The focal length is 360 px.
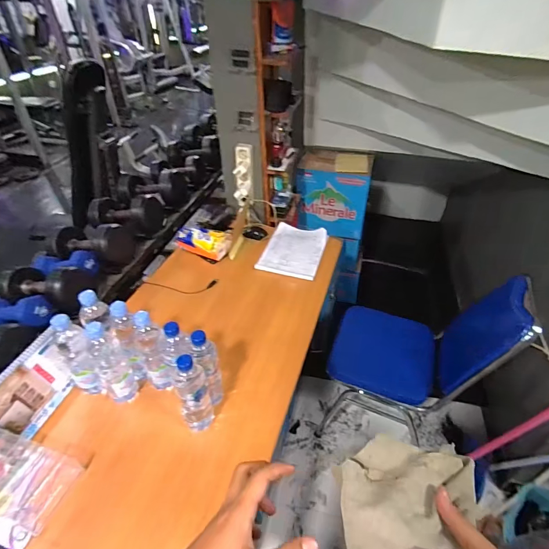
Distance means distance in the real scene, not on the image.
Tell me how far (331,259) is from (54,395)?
0.985 meters

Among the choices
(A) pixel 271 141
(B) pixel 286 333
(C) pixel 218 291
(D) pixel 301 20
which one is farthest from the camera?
(D) pixel 301 20

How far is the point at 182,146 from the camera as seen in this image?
6.734ft

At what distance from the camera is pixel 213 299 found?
4.027 feet

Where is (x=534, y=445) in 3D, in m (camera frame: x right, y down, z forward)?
(0.981, 0.643, 1.269)

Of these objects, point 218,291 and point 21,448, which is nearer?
point 21,448

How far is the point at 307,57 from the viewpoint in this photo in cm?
183.3

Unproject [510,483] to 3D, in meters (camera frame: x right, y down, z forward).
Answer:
(0.960, 0.848, 1.372)

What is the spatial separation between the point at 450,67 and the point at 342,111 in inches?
23.77

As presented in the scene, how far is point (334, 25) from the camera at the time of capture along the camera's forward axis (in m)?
1.614

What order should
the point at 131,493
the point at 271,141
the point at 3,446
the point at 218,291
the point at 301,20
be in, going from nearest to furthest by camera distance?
1. the point at 131,493
2. the point at 3,446
3. the point at 218,291
4. the point at 271,141
5. the point at 301,20

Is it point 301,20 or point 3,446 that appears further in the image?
point 301,20

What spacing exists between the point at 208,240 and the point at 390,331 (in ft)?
2.602

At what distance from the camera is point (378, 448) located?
1.275ft

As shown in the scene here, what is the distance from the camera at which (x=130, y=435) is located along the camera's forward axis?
2.827 feet

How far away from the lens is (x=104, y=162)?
2.063 metres

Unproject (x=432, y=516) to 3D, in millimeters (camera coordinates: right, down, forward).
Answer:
(151, 232, 327)

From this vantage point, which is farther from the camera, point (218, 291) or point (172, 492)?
point (218, 291)

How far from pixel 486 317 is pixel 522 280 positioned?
0.207 m

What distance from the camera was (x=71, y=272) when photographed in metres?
1.086

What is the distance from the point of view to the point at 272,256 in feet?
4.666

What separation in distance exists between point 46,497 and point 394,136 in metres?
1.860

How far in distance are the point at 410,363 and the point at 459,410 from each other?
683mm
